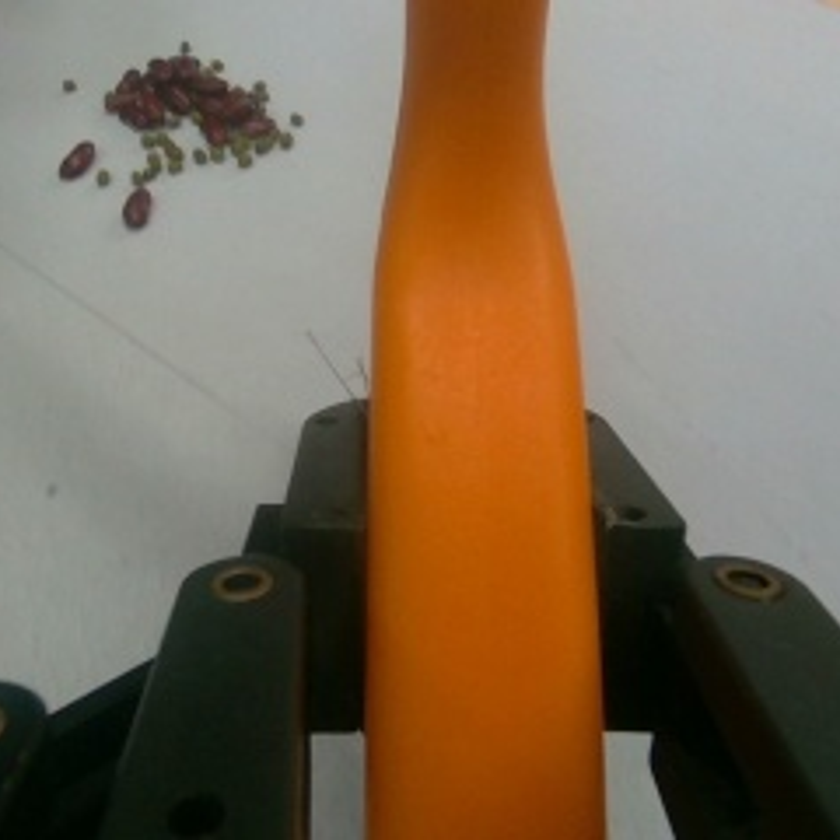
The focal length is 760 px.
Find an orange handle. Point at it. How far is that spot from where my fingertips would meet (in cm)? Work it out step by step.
Where the fingertips would meet: pixel (439, 477), depth ~ 11.2 cm
Orange handle: pixel (481, 600), depth ~ 7.4 cm
Forward = object depth - fingertip depth = 7.4 - 11.2 = -3.8 cm
Right of the fingertips ~ 0.1 cm
Down from the fingertips ~ 0.9 cm
Total distance = sqrt(forward**2 + right**2 + down**2) = sqrt((-3.8)**2 + 0.1**2 + 0.9**2) = 3.9 cm
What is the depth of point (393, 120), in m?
0.28
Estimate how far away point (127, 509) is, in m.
0.20
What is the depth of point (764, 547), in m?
0.19
